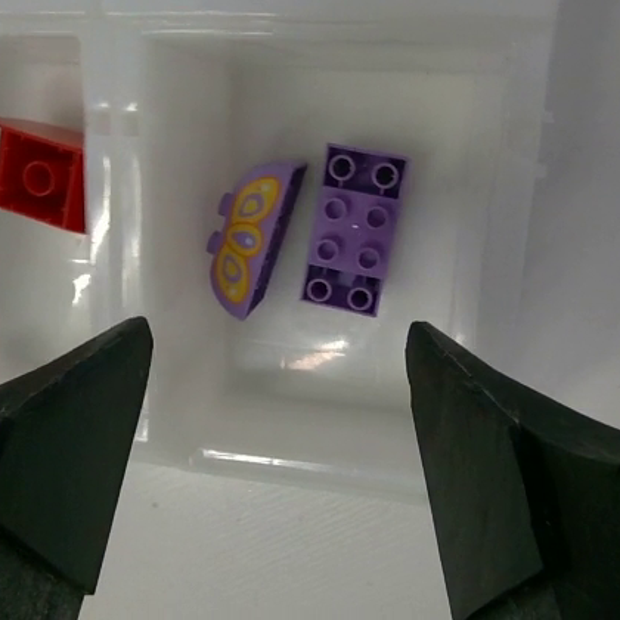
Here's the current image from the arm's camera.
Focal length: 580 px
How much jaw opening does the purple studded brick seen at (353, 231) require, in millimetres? 31 millimetres
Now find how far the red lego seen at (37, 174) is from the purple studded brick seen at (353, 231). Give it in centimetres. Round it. 12 centimetres
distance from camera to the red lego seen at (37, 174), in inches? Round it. 9 inches
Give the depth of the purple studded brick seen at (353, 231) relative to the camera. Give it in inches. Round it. 9 inches
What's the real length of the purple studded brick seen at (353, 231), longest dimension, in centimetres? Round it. 6 centimetres
